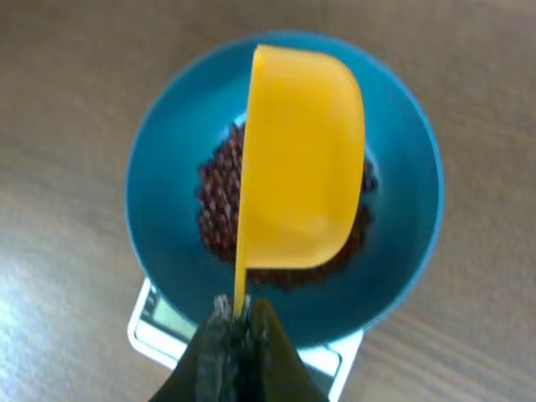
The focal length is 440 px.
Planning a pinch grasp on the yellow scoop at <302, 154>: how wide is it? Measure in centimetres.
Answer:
2.8 centimetres
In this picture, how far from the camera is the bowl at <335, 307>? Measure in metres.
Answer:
0.241 metres
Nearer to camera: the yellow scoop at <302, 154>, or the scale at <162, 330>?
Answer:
The yellow scoop
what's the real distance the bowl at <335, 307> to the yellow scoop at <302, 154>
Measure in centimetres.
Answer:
16.9 centimetres
